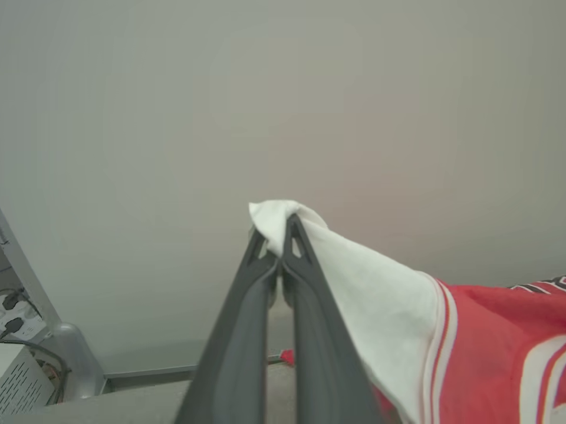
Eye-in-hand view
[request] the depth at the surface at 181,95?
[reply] 324 mm from the camera.
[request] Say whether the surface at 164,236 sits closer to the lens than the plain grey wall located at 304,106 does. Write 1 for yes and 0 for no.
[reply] 0
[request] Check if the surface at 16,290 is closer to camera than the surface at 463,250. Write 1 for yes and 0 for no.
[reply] 0
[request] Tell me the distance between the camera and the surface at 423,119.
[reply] Looks like 383 mm.
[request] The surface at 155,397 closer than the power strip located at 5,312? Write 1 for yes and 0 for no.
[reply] 1
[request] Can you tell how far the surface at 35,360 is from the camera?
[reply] 570 mm from the camera.
